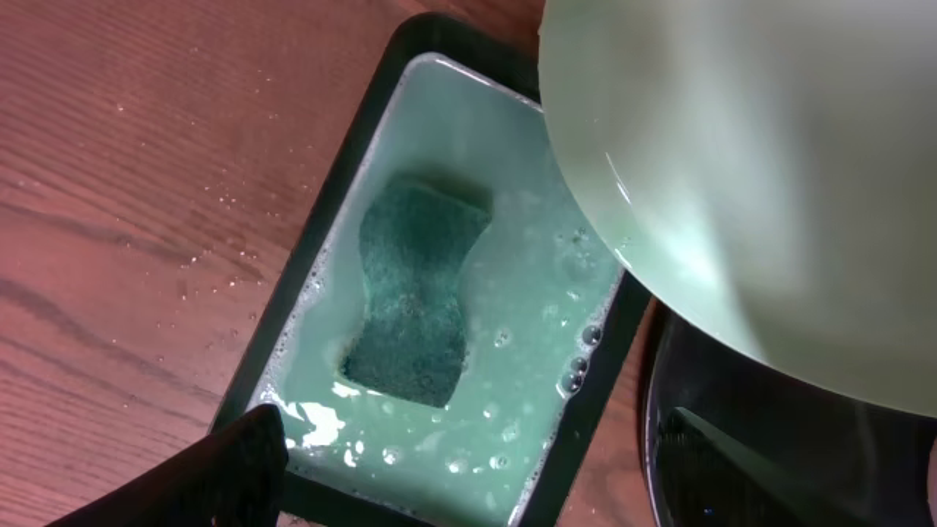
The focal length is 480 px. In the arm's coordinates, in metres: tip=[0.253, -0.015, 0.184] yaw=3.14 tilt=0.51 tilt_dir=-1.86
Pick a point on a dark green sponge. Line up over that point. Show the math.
Dark green sponge: at (417, 293)
Spot straight below the gripper: (419, 331)
Offset right in the image ≈ -0.001 m
Offset up in the image ≈ 0.022 m
Image right, in the arm's axes = (cos(yaw), sin(yaw)) = (cos(3.14), sin(3.14)) = (-1.000, 0.002)
Image up, in the arm's axes = (-sin(yaw), cos(yaw)) = (-0.002, -1.000)
Move = offset right × image right + offset up × image up = -0.001 × (-1.000, 0.002) + 0.022 × (-0.002, -1.000) = (0.001, -0.022) m
Goal = tip + move = (0.253, -0.015) + (0.001, -0.022) = (0.254, -0.037) m
Distance to move = √(0.001² + (-0.022)²) = 0.022 m
Lined up already (within 0.02 m)? 0.022 ≥ 0.02, so no
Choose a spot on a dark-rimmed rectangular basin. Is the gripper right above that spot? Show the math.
Dark-rimmed rectangular basin: at (316, 278)
Spot straight below the gripper: (419, 331)
Offset right in the image ≈ -0.058 m
Offset up in the image ≈ 0.030 m
Image right, in the arm's axes = (cos(yaw), sin(yaw)) = (cos(3.14), sin(3.14)) = (-1.000, 0.002)
Image up, in the arm's axes = (-sin(yaw), cos(yaw)) = (-0.002, -1.000)
Move = offset right × image right + offset up × image up = -0.058 × (-1.000, 0.002) + 0.030 × (-0.002, -1.000) = (0.058, -0.030) m
Goal = tip + move = (0.253, -0.015) + (0.058, -0.030) = (0.311, -0.045) m
Distance to move = √(0.058² + (-0.030)²) = 0.065 m
Lined up (within 0.02 m)? 0.065 ≥ 0.02, so no
